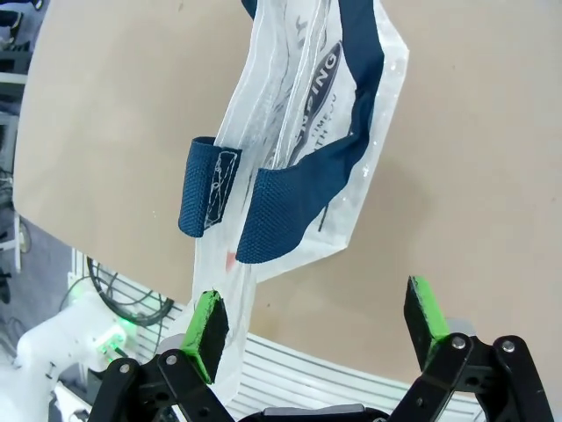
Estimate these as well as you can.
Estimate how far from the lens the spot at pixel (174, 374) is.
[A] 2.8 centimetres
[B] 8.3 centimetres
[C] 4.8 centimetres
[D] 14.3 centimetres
[B]

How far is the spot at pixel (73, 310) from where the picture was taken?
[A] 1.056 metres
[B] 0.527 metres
[B]

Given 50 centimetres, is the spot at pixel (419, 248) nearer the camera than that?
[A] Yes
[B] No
[A]

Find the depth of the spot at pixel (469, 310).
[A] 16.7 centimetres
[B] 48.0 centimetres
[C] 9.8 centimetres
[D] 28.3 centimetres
[D]

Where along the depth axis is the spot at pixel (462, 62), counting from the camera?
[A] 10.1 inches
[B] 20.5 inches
[A]

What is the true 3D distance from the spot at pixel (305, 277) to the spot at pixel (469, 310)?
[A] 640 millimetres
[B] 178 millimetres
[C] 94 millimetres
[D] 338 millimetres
[B]

